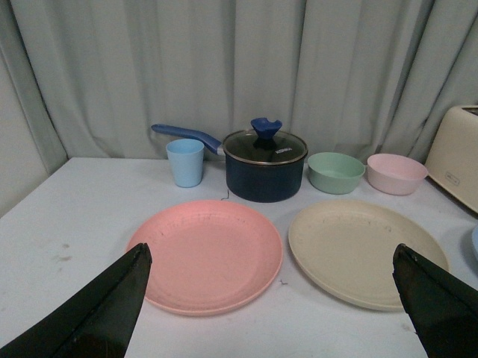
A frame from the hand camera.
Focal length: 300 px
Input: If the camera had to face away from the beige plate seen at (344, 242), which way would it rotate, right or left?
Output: Left
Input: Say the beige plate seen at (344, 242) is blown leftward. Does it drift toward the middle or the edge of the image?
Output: The middle
